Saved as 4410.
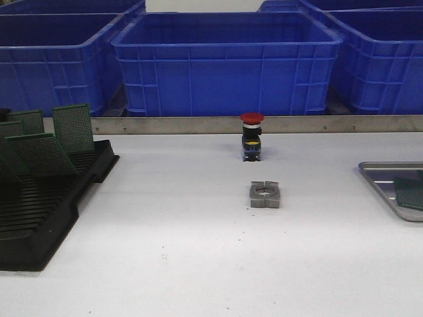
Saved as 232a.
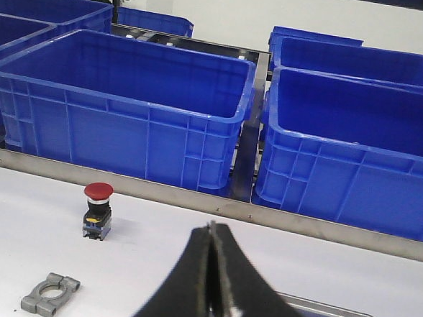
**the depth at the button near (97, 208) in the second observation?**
About 491 millimeters

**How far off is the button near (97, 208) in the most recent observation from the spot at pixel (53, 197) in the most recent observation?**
About 141 millimeters

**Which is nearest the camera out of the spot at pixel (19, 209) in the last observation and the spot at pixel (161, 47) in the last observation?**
The spot at pixel (19, 209) in the last observation

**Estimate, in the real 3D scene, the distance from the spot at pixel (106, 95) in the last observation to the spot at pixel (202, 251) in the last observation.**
About 499 millimeters

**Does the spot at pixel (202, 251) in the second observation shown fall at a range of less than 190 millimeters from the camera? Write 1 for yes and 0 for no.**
1

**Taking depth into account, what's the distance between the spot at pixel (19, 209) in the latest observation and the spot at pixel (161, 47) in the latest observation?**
About 460 millimeters

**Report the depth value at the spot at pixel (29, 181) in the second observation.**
About 618 millimeters

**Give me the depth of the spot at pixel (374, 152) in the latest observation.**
About 517 millimeters

